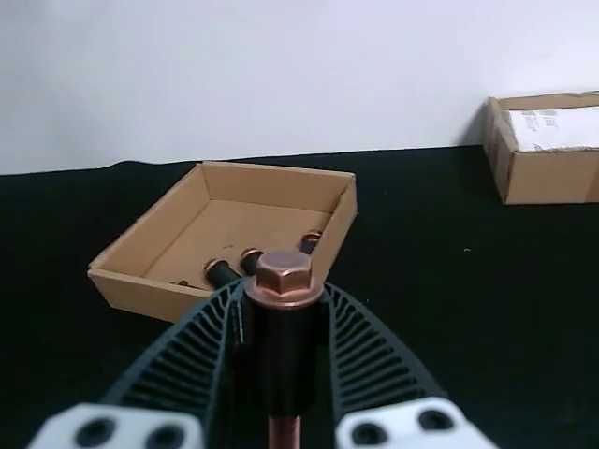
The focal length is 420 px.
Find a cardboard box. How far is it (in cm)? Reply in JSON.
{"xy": [226, 208], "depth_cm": 41.9}
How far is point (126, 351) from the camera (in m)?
0.295
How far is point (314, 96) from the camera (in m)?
0.450
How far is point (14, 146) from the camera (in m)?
0.550
